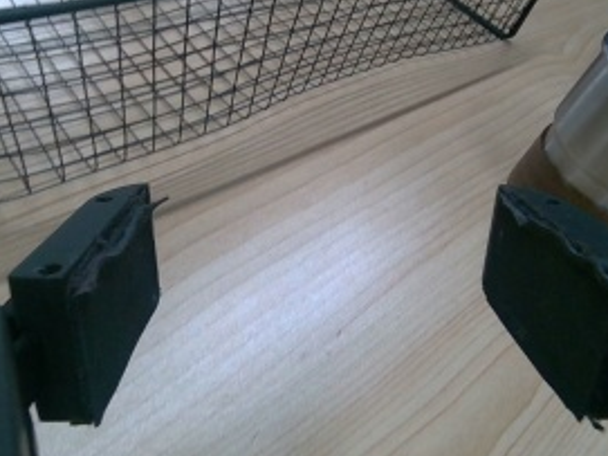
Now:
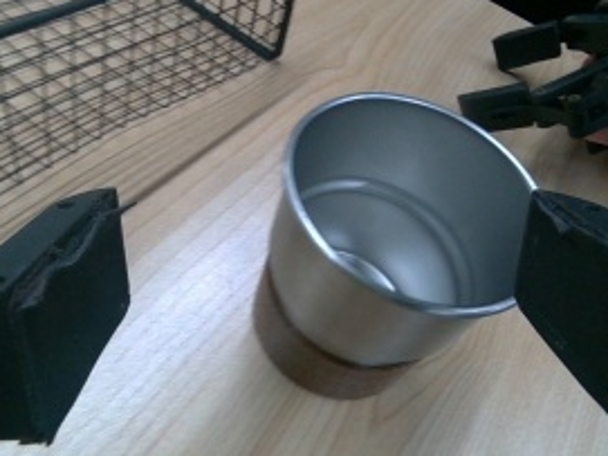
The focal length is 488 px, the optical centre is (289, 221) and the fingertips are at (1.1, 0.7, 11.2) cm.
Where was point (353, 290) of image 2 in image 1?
out of view
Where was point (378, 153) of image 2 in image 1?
out of view
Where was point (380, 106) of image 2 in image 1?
out of view
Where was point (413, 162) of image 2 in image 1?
out of view
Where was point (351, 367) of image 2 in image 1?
[603, 212]
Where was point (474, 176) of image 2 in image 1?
out of view
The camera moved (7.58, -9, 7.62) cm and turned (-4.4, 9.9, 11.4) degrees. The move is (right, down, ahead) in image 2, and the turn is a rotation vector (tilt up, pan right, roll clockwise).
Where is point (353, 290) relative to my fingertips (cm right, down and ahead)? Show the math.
Match in image 1: out of view, so can't triangulate
Depth ~ 11.5 cm
Right of the camera = (x - centre x) * depth / focal length = (353 - 289) * 11.5 / 488 = 1.5 cm
Down from the camera = (y - centre y) * depth / focal length = (290 - 221) * 11.5 / 488 = 1.6 cm
Offset = (right, down, depth) - fingertips = (1.5, 1.6, 11.5) - (1.1, 0.7, 11.2) = (0.4, 0.9, 0.3) cm
Between the fingers? maybe
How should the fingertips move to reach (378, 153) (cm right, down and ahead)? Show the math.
Match in image 1: out of view, so can't triangulate
Depth ~ 17.4 cm
Right of the camera = (x - centre x) * depth / focal length = (378 - 289) * 17.4 / 488 = 3.2 cm
Down from the camera = (y - centre y) * depth / focal length = (153 - 221) * 17.4 / 488 = -2.4 cm
Offset = (right, down, depth) - fingertips = (3.2, -2.4, 17.4) - (1.1, 0.7, 11.2) = (2.1, -3.1, 6.2) cm
Between the fingers? no
